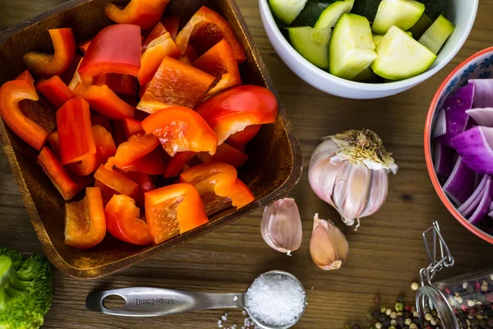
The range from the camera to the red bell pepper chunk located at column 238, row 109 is 37 cm.
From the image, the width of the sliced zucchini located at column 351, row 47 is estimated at 2 cm.
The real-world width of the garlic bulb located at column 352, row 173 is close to 5 cm.
